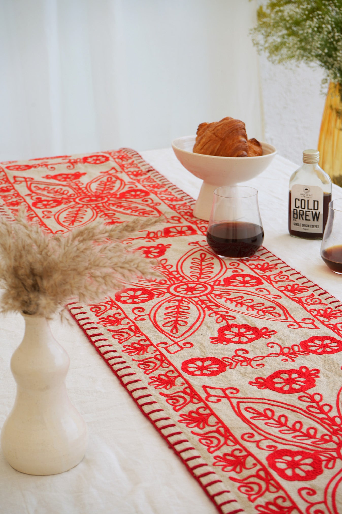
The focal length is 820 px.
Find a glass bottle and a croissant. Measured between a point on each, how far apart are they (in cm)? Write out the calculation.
Glass bottle: pixel (309, 198), depth ≈ 136.0 cm
Croissant: pixel (225, 140), depth ≈ 139.6 cm
Difference in the image plane ≈ 17.0 cm
Depth difference = 139.6 − 136.0 = 3.6 cm
Straight-line distance = √(difference in the image plane² + depth difference²) = √(17.0² + 3.6²) = 17.4 cm
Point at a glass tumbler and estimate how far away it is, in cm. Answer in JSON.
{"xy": [234, 222], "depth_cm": 130.2}
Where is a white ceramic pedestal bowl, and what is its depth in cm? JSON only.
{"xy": [218, 169], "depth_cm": 139.7}
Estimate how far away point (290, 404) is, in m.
1.01
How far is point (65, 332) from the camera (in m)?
1.14
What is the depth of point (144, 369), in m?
1.06
